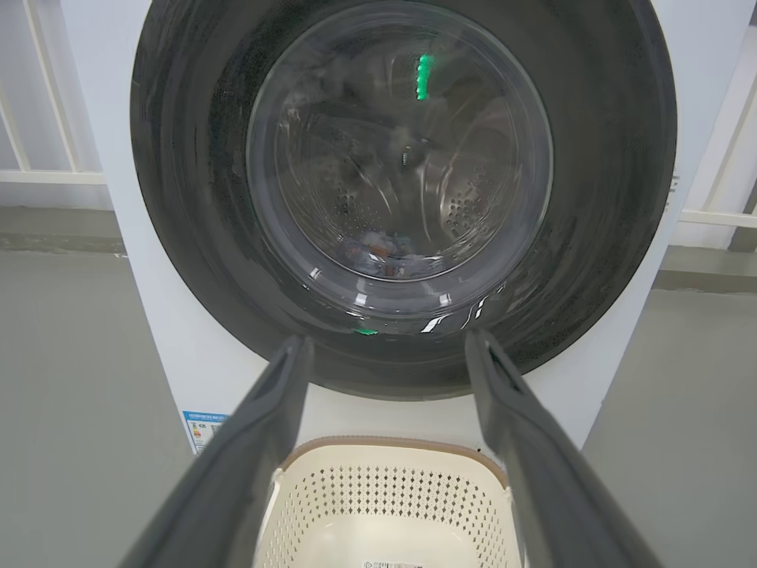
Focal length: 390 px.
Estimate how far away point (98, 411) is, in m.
0.66
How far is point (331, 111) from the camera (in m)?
0.35
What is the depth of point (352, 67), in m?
0.33
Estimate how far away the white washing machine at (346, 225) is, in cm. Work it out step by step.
True size ≈ 54.7 cm
Edges: (120, 225), (673, 225)
Size in the image = 673 - 120 = 553 px
Depth = focal length × true size / size in the image = 390 × 54.7 / 553 = 38.6 cm
